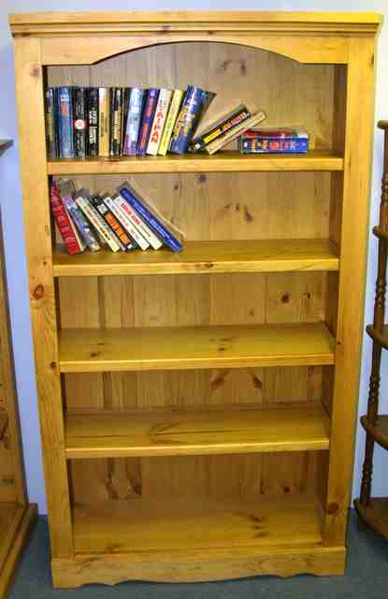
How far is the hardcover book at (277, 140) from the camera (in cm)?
204.1
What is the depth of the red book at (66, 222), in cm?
204.7
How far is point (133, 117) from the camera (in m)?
1.988
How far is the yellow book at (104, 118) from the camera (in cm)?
198.3
